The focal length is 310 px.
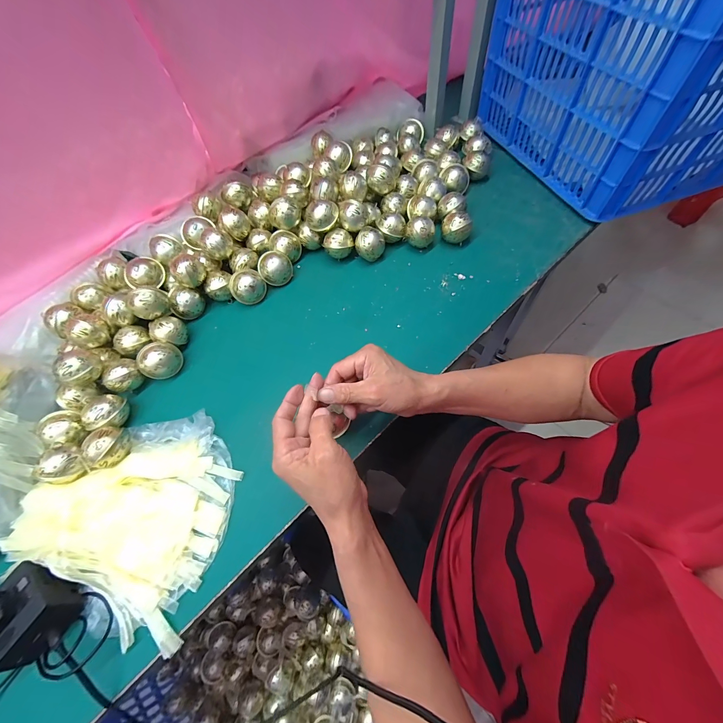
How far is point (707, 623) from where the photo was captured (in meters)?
0.146

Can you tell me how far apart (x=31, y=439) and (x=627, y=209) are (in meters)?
1.156

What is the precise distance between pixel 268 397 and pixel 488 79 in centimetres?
96.1

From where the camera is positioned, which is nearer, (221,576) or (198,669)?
(221,576)

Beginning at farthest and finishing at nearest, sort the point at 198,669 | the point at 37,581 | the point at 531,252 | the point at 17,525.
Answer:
the point at 198,669
the point at 531,252
the point at 17,525
the point at 37,581

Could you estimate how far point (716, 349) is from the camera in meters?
0.272

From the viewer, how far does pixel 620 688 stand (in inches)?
7.31

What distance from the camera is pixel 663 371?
309 millimetres

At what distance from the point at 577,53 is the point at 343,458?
84.4 centimetres

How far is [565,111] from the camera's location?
2.035ft

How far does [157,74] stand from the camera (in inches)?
29.27

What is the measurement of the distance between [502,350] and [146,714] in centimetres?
152.4

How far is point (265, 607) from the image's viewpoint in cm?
73.3

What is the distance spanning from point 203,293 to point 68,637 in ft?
1.679

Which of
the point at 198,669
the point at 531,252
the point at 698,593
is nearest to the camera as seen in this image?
the point at 698,593

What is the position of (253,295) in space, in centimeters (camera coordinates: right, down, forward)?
(-20.2, -12.3, 57.9)

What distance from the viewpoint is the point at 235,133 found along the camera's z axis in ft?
2.319

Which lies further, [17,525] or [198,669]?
[198,669]

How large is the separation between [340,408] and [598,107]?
2.391ft

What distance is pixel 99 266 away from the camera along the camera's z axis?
0.609 m

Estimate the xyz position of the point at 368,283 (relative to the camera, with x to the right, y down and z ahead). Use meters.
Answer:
(0.014, -0.148, 0.584)

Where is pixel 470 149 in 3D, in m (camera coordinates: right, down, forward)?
(0.259, -0.505, 0.736)

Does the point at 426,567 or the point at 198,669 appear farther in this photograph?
the point at 198,669
